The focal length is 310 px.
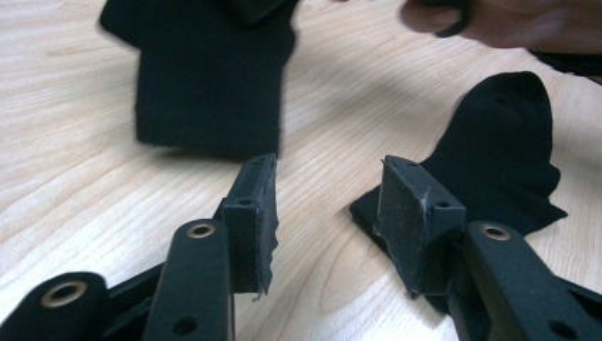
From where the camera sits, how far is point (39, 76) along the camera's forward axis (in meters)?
0.182

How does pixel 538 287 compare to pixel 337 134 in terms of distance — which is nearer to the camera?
pixel 538 287

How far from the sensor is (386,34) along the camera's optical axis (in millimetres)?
353

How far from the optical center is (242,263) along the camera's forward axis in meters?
0.078

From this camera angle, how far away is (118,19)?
14.4 centimetres

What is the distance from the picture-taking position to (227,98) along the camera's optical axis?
15.4 centimetres

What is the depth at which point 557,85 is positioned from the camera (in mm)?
382

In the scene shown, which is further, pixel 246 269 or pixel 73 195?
pixel 73 195

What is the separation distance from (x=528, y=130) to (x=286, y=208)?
23.2 centimetres

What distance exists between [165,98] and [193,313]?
12.4cm

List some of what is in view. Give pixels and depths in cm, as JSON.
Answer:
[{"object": "lifted sock", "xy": [206, 91], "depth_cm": 15.2}]

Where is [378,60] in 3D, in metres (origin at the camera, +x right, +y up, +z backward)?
(0.076, 0.109, -0.304)

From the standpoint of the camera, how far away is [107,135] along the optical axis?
16.6 cm

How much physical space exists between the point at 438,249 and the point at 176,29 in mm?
146

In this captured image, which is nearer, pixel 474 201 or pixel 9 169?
pixel 9 169

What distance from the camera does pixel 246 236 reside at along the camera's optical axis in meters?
0.076

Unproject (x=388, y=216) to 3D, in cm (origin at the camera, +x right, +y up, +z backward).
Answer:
(2.7, -1.4, -9.6)

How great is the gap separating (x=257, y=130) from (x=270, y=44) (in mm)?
43
